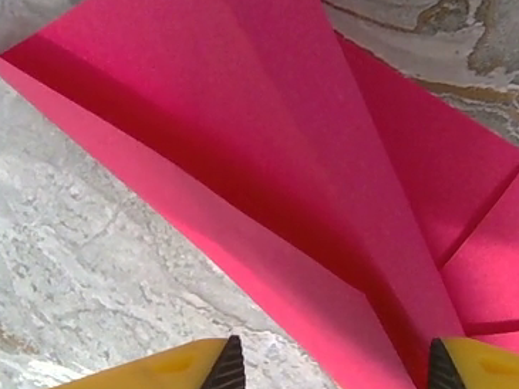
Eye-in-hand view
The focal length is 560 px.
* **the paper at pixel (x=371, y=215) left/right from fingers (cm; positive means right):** +0.7
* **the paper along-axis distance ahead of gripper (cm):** 2.7
